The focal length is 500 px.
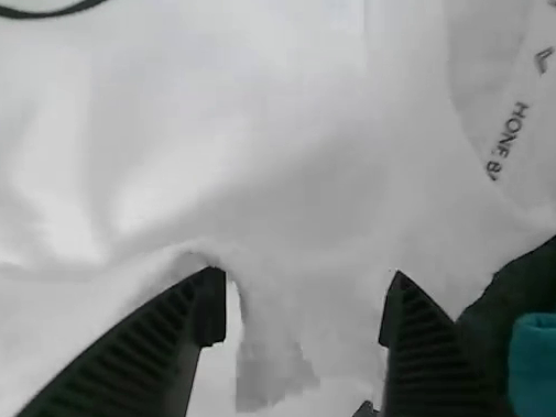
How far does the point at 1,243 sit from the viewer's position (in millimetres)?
139

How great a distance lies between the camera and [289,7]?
0.440 feet

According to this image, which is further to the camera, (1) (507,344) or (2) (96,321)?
(1) (507,344)

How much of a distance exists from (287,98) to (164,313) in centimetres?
6.7

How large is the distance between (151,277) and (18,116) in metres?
0.058

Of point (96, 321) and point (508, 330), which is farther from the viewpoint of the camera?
point (508, 330)

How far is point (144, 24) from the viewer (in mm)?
133

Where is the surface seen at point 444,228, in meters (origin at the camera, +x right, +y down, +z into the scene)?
(0.049, 0.006, 0.148)

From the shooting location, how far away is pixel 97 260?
0.138 metres

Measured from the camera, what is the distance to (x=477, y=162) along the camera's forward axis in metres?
0.145

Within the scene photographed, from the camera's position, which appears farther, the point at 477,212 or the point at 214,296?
the point at 477,212

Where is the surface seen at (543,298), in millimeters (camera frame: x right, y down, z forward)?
(85, 29, 163)

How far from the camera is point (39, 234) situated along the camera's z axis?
139mm

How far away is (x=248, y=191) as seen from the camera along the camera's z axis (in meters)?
0.141

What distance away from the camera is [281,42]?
0.136m

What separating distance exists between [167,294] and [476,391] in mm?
67

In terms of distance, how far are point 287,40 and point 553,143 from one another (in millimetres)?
82

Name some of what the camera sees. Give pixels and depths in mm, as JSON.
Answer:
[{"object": "white shirt", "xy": [228, 135], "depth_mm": 139}]
